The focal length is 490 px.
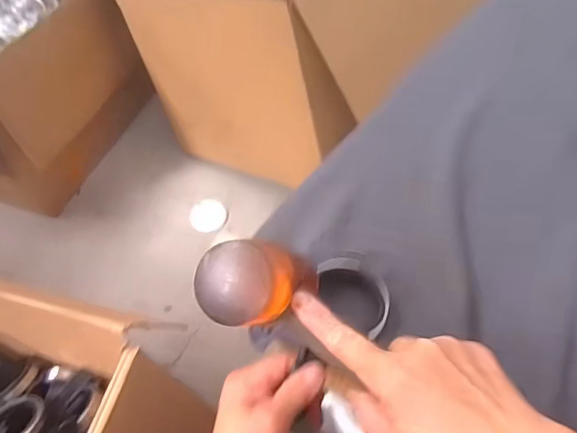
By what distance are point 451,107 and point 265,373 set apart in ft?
1.169

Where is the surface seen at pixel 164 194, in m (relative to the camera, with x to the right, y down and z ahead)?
(-0.288, -0.052, 1.133)

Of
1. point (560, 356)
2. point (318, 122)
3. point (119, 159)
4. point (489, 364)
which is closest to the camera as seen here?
point (489, 364)

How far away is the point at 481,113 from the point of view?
1.761 ft

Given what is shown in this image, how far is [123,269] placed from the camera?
3.146 feet

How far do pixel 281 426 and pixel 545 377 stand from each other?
19.7 cm

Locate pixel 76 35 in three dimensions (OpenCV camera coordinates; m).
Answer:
(-0.403, -0.344, 0.930)

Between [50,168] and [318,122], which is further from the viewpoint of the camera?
[50,168]

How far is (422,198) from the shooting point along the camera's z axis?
1.513ft

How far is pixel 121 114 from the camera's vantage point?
45.82 inches

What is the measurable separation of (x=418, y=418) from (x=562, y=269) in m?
0.238

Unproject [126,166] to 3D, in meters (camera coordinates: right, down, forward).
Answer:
(-0.389, -0.120, 1.176)

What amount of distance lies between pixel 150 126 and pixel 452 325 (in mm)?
1004

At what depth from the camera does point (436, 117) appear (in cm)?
53.3

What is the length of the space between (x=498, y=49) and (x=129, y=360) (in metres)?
0.564

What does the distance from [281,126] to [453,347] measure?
0.734 meters

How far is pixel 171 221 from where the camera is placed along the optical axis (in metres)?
1.072

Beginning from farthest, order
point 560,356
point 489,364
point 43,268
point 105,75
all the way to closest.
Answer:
point 105,75, point 43,268, point 560,356, point 489,364

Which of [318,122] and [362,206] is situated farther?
[318,122]

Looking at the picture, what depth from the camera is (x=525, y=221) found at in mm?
444

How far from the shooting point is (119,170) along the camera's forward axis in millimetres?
1168

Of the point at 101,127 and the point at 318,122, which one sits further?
the point at 101,127

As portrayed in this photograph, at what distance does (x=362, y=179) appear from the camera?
0.477 metres
